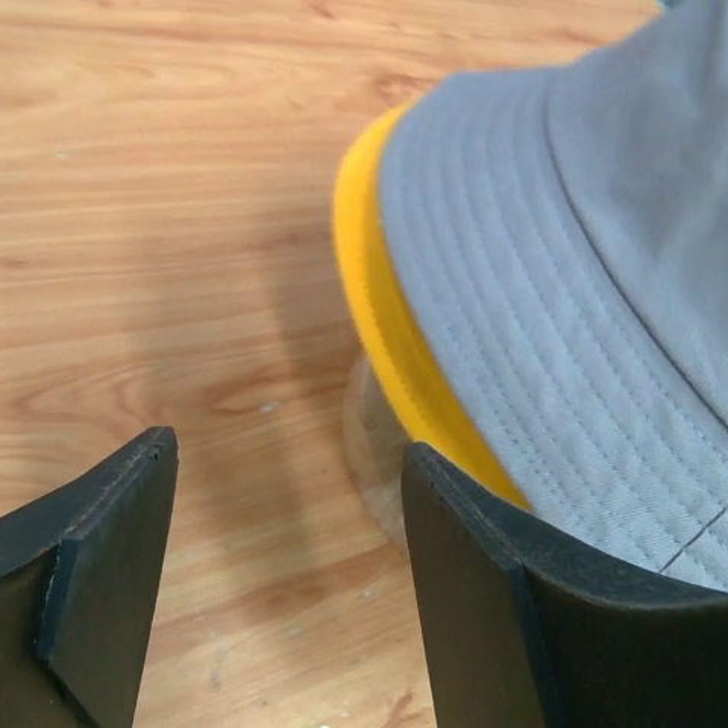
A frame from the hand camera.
Q: If the right side of the image is trimmed away right up to the gripper, is the grey hat located at [652, 197] removed?
A: yes
Q: Would you need to subtract from the grey hat located at [652, 197]'s x-coordinate to reach the centre's x?
A: yes
